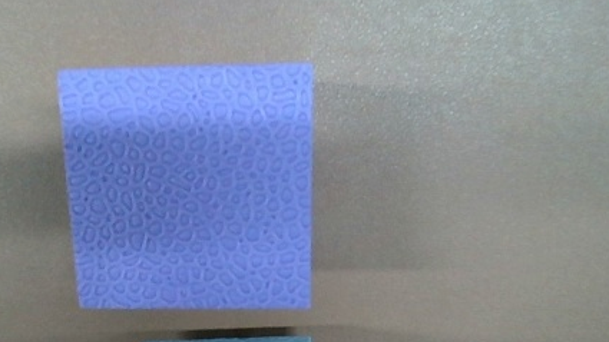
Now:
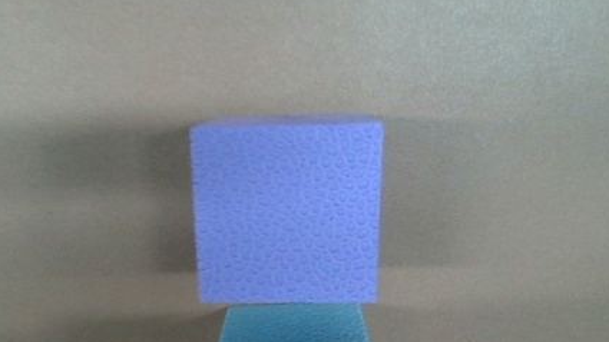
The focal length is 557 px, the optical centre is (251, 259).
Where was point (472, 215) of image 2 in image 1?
[439, 206]
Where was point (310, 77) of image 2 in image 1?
[238, 35]
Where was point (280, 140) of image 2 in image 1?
[176, 88]
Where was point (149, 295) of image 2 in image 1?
[50, 306]
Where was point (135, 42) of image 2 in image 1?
out of view
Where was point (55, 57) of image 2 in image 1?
out of view
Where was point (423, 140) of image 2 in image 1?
[377, 114]
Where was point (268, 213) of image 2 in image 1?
[164, 188]
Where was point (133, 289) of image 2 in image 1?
[30, 299]
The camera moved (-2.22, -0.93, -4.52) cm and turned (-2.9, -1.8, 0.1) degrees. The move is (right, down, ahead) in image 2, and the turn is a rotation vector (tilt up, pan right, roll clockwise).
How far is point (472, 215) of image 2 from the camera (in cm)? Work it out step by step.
Same point in image 1: (439, 206)
Lens distortion: small
Without the rotation = (439, 206) rotated by (2.9, 1.8, -0.1) degrees = (460, 176)
Parallax in y = 176 - 215 = -39 px
Pixels from centre = 176 - 259 = -83 px
Depth = (focal length * move down - pixels from centre * move ahead) / parallax = (557 * (-0.93) - (-83) * (-4.52)) / (-39) = (-518.01 - 375.16) / (-39) = -893.17 / (-39) = 22.9 cm
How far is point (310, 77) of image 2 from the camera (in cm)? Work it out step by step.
Same point in image 1: (238, 35)
Lens distortion: small
Without the rotation = (238, 35) rotated by (2.9, 1.8, -0.1) degrees = (255, 2)
Parallax in y = 2 - 77 = -75 px
Pixels from centre = 2 - 259 = -257 px
Depth = (focal length * move down - pixels from centre * move ahead) / parallax = (557 * (-0.93) - (-257) * (-4.52)) / (-75) = (-518.01 - 1161.64) / (-75) = -1679.65 / (-75) = 22.4 cm
